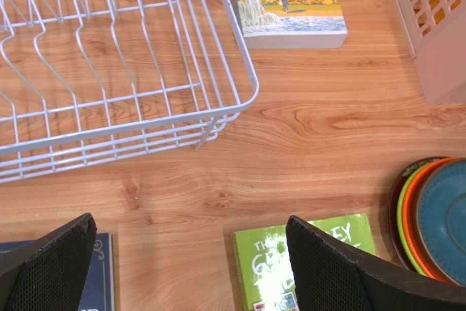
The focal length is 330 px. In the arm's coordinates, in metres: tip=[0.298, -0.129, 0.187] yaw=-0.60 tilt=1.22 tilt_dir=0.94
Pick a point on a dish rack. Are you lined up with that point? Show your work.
Dish rack: at (51, 85)
Spot straight below the gripper: (174, 263)
Gap right in the picture ≈ -0.141 m
Gap up in the picture ≈ 0.187 m
Picture right, in the arm's axes = (cos(yaw), sin(yaw)) = (cos(-0.60), sin(-0.60)) = (0.825, -0.565)
Picture up, in the arm's axes = (-sin(yaw), cos(yaw)) = (0.565, 0.825)
Move = gap right · picture right + gap up · picture up = -0.141 · (0.825, -0.565) + 0.187 · (0.565, 0.825) = (-0.011, 0.234) m
Target = tip + move = (0.298, -0.129) + (-0.011, 0.234) = (0.287, 0.105) m
Distance to move = √((-0.011)² + 0.234²) = 0.234 m
Lined up (within 0.02 m)? 0.234 ≥ 0.02, so no
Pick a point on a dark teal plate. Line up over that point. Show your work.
Dark teal plate: at (464, 196)
Spot straight below the gripper: (174, 263)
Gap right in the picture ≈ 0.301 m
Gap up in the picture ≈ 0.072 m
Picture right, in the arm's axes = (cos(yaw), sin(yaw)) = (cos(-0.60), sin(-0.60)) = (0.825, -0.565)
Picture up, in the arm's axes = (-sin(yaw), cos(yaw)) = (0.565, 0.825)
Move = gap right · picture right + gap up · picture up = 0.301 · (0.825, -0.565) + 0.072 · (0.565, 0.825) = (0.289, -0.111) m
Target = tip + move = (0.298, -0.129) + (0.289, -0.111) = (0.587, -0.240) m
Distance to move = √(0.289² + (-0.111)²) = 0.310 m
Lined up already (within 0.02 m)? 0.310 ≥ 0.02, so no
